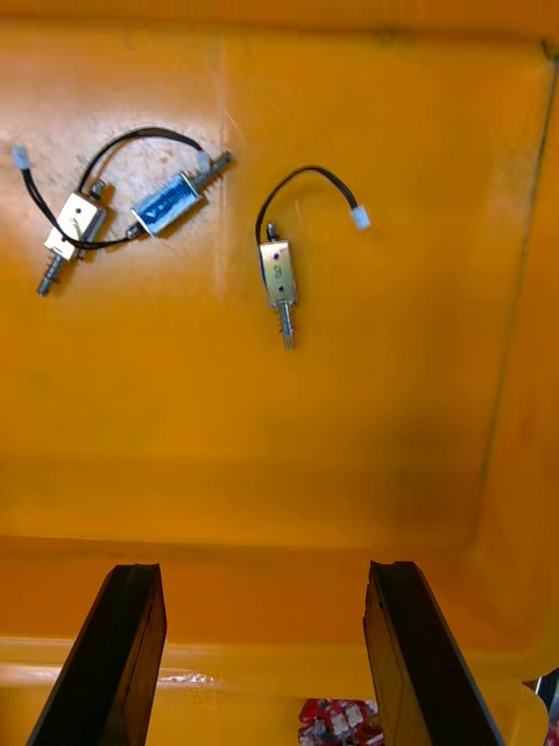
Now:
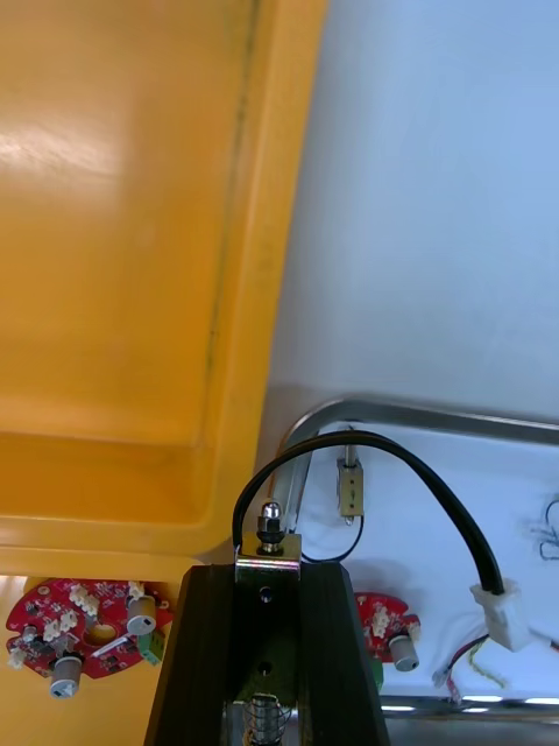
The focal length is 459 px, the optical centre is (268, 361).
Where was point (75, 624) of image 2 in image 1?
[361, 718]
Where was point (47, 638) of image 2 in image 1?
[336, 731]
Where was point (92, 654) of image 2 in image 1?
[367, 742]
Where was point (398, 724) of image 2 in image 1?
out of view
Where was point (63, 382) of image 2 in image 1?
[349, 503]
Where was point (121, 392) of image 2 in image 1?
[401, 508]
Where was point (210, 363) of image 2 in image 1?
[483, 477]
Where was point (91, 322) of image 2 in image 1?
[376, 450]
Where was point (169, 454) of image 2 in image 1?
[448, 563]
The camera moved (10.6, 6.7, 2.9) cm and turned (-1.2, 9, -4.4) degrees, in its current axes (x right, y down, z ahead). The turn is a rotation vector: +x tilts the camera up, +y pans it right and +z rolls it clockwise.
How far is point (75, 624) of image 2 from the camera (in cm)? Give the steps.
Same point in image 1: (361, 718)
Lens distortion: too large to triangulate
Depth by eye ~ 26.0 cm
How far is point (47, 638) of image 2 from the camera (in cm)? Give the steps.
Same point in image 1: (336, 731)
Lens distortion: small
Corrected for the turn = (336, 731) rotated by (1.2, -9, 4.4) degrees = (235, 715)
Disparity in x = 235 - 47 = 188 px
Pixels from centre = 235 - 268 = -33 px
Depth = (focal length * move right - pixels from centre * move ahead) / disparity = (459 * 10.6 - (-33) * 2.9) / 188 = (4865.4 - (-95.7)) / 188 = 4961.1 / 188 = 26.4 cm
